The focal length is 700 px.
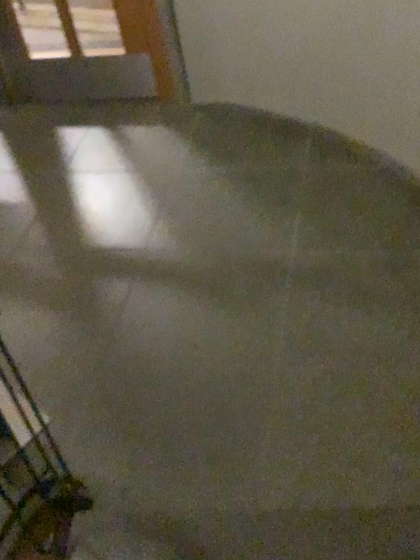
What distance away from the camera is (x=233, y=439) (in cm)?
258

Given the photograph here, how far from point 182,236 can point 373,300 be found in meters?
1.01

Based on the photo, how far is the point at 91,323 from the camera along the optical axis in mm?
3108

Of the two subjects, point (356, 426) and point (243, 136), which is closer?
point (356, 426)

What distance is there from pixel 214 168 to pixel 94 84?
1253 millimetres

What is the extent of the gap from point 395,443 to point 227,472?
1.94ft

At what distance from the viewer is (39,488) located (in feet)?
7.62

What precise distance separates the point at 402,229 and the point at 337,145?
0.78 meters

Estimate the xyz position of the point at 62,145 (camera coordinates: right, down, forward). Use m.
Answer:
(-0.90, -0.82, 4.25)

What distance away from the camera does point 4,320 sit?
313cm

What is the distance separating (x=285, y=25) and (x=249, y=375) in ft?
6.34

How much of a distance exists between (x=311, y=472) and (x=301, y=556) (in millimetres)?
386

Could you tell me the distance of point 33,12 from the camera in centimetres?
430

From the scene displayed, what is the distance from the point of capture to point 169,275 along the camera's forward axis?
325cm

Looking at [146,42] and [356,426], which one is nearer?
[356,426]

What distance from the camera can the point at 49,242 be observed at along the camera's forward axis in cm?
357

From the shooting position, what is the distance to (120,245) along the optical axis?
3.46 metres

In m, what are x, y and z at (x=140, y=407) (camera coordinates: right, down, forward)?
(-0.27, 0.49, 2.75)

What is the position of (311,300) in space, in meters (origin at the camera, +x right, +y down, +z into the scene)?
(0.44, 0.09, 3.00)

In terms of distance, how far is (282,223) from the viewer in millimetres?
3401
